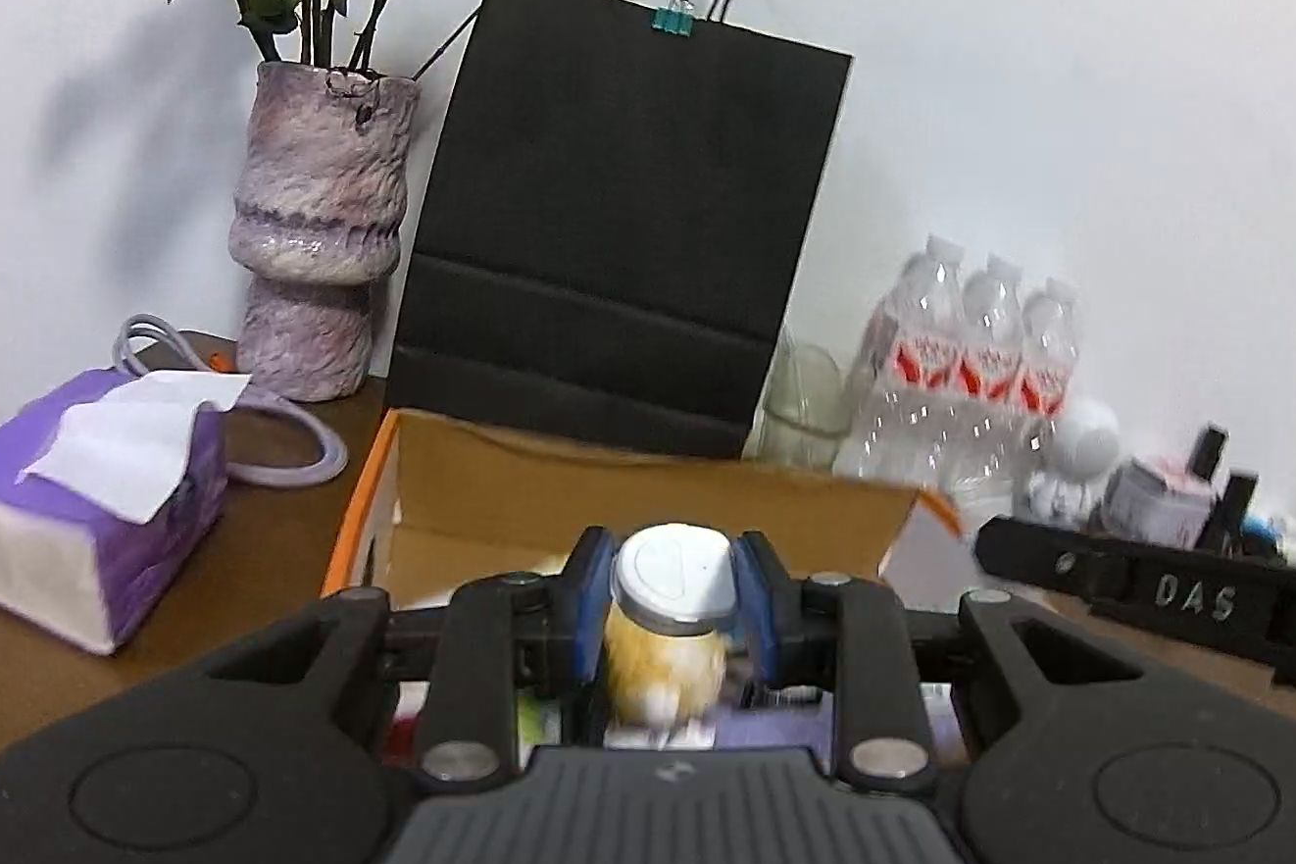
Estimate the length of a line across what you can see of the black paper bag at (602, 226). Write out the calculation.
True size ~ 25.1 cm
Opposite edges: (428, 182), (795, 276)
Size in pixels = sqrt((795 - 428)**2 + (276 - 182)**2) = 379 px
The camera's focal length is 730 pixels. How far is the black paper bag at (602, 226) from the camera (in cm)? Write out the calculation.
Distance = focal length * true size / size in pixels = 730 * 25.1 / 379 = 48.3 cm
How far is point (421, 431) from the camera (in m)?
0.369
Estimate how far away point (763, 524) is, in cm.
42.6
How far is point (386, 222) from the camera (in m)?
0.484
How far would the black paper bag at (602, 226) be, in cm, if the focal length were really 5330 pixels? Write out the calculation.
Distance = focal length * true size / size in pixels = 5330 * 25.1 / 379 = 353.0 cm
